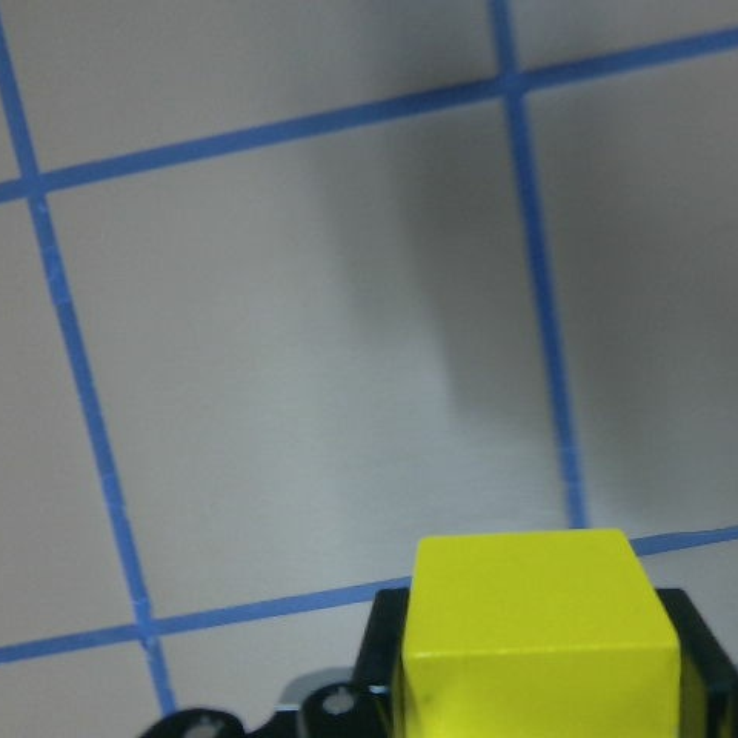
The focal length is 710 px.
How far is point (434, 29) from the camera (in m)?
0.337
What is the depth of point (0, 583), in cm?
38.0
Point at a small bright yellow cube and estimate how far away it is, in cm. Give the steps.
Position in the image: (540, 634)
Edges: (405, 634), (675, 634)
Apparent size = 675 - 405 = 270 px
True size ≈ 5.0 cm
Depth = focal length × true size / apparent size = 710 × 5.0 / 270 = 13.1 cm
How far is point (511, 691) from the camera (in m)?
0.128
